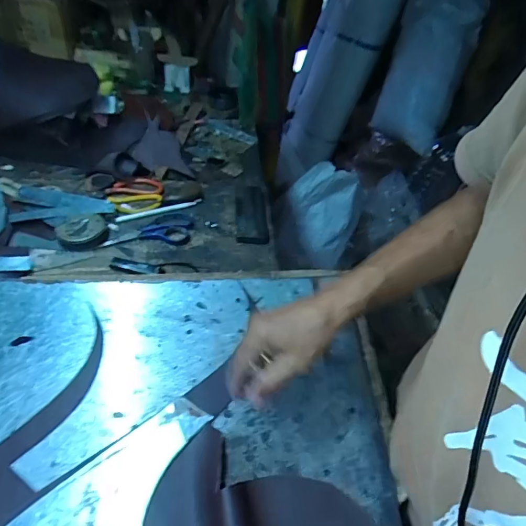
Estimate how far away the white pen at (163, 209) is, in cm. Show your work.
Edge pixels: (114, 221), (201, 201)
True size across the line of sight ≈ 16.3 cm
Size in the image = √((201 - 114)² + (221 - 201)²) = 89 px
Focal length ≈ 400 px
Depth = focal length × true size / size in the image = 400 × 16.3 / 89 = 73.3 cm
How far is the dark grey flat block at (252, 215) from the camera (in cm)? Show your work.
Edge pixels: (250, 185), (253, 244)
True size across the line of sight ≈ 10.9 cm
Size in the image = √((253 - 250)² + (244 - 185)²) = 59 px
Depth = focal length × true size / size in the image = 400 × 10.9 / 59 = 73.9 cm
